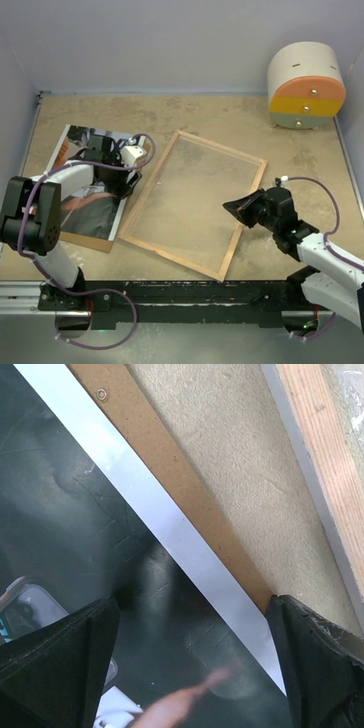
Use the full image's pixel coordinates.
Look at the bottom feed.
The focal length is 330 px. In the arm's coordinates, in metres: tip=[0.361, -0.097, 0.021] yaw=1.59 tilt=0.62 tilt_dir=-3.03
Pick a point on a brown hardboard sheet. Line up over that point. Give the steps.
Brown hardboard sheet: pixel (167, 447)
Going straight down, the gripper lands at: (196, 600)
Gap right in the picture: about -0.011 m
Gap up in the picture: about 0.068 m
Picture right, in the arm's axes = (cos(yaw), sin(yaw)) = (cos(1.59), sin(1.59)) = (-0.019, 1.000)
Picture up, in the arm's axes = (-sin(yaw), cos(yaw)) = (-1.000, -0.019)
Move = gap right * picture right + gap up * picture up = -0.011 * (-0.019, 1.000) + 0.068 * (-1.000, -0.019) = (-0.068, -0.012) m
New position = tip + move = (0.361, -0.097) + (-0.068, -0.012) = (0.293, -0.109) m
Distance to move = sqrt((-0.068)^2 + (-0.012)^2) = 0.069 m
Lined up already (within 0.02 m)? 0.069 >= 0.02, so no
